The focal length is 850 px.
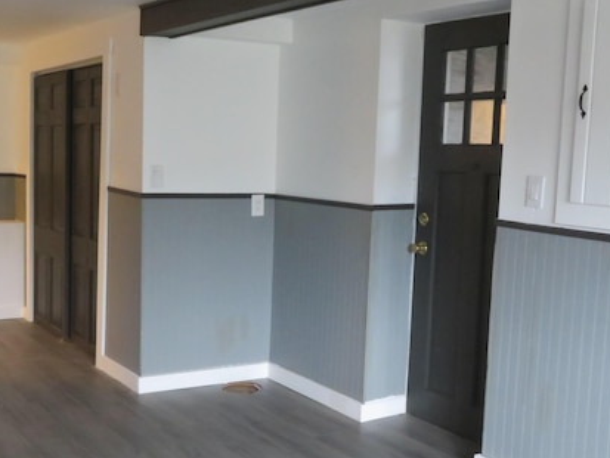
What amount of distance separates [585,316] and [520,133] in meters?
0.76

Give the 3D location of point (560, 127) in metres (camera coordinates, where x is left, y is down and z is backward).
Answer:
(-0.96, -0.38, -3.27)

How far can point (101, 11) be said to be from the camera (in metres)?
4.66

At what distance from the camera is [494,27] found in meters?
3.91

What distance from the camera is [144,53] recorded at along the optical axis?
4556mm

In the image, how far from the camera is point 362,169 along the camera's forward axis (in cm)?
435

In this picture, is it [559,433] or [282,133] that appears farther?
[282,133]

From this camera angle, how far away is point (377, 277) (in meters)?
4.33

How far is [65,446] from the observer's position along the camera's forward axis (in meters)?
3.79

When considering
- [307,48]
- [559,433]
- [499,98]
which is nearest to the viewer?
[559,433]

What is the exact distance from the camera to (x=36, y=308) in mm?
6330

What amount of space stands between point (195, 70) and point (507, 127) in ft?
6.36

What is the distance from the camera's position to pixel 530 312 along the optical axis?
342 centimetres

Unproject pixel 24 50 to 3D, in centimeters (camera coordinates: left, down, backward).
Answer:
(214, -136, -640)

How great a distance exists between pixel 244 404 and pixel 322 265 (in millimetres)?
869

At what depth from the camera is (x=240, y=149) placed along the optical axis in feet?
16.0

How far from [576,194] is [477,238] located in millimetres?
885

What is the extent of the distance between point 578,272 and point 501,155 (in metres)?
0.87

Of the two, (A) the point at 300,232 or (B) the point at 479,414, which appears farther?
(A) the point at 300,232

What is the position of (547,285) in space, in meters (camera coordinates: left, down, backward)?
(-0.94, 0.22, -3.35)

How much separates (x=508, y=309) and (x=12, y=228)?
13.8 feet

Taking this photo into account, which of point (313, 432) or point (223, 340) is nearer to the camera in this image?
point (313, 432)

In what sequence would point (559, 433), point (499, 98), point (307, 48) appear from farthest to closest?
point (307, 48) > point (499, 98) > point (559, 433)
